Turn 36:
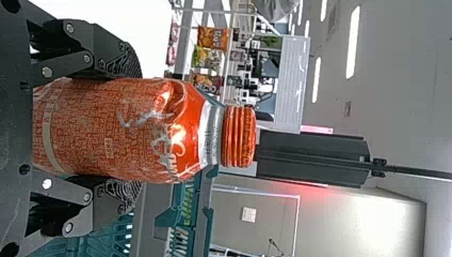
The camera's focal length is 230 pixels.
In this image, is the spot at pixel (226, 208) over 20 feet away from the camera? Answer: no
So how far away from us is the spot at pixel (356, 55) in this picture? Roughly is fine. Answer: about 13 feet
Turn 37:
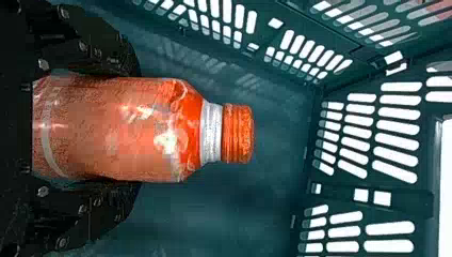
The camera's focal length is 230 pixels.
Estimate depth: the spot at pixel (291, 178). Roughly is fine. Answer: about 1 foot
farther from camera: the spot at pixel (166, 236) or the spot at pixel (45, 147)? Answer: the spot at pixel (166, 236)
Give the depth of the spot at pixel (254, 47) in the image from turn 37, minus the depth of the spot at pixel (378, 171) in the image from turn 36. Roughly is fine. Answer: -4 feet
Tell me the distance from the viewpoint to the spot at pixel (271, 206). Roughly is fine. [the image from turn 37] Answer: about 1 foot
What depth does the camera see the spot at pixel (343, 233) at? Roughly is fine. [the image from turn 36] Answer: about 7 feet
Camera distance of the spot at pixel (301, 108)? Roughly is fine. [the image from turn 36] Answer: about 5 feet
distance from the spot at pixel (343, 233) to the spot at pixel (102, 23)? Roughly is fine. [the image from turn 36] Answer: about 8 feet
